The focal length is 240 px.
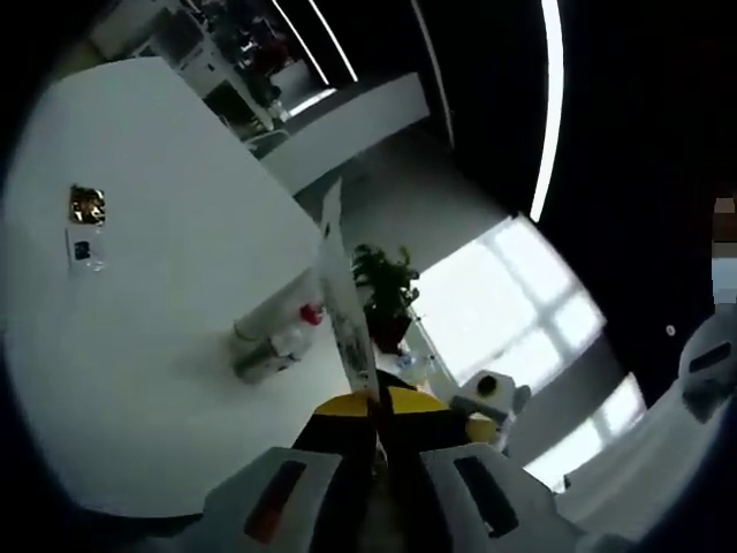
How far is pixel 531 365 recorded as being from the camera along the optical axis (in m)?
1.941

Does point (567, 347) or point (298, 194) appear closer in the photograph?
point (567, 347)

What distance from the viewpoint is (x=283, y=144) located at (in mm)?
2396

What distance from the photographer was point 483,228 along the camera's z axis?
2.664 meters

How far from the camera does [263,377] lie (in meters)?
0.315

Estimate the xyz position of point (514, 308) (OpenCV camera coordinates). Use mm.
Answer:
(1465, 334, 2231)

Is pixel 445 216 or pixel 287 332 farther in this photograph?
pixel 445 216

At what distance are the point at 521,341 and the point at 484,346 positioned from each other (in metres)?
0.402

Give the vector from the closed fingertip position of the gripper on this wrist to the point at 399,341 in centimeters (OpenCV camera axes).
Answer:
(12.6, 26.9, 103.6)

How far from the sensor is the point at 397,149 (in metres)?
3.557

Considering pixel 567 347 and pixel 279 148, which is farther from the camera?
pixel 279 148

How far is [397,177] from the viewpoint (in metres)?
3.316

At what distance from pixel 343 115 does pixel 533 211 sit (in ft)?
7.841

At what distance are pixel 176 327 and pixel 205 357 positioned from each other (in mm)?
55

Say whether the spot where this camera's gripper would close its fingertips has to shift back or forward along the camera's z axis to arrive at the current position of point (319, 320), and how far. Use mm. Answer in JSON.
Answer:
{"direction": "forward", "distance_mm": 227}

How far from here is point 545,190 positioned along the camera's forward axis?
68.43 inches

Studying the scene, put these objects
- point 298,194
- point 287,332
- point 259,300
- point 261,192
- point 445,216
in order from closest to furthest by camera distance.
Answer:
point 287,332 → point 259,300 → point 261,192 → point 445,216 → point 298,194

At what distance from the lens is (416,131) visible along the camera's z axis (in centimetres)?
362.7

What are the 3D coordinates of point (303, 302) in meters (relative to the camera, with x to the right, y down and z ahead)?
(-0.094, 0.035, 0.315)

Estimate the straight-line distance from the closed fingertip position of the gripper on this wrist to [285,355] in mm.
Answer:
205

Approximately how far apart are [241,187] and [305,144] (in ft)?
7.546

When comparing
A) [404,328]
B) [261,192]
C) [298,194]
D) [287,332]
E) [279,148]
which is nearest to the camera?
[287,332]

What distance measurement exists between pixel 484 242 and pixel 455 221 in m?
0.444

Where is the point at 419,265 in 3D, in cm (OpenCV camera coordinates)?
(52.6, -12.1, 276.3)

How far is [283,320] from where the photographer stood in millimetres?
312

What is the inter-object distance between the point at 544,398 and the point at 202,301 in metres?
2.692

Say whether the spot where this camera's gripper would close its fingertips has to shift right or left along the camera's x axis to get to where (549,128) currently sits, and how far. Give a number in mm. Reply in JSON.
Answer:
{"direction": "right", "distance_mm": 1308}
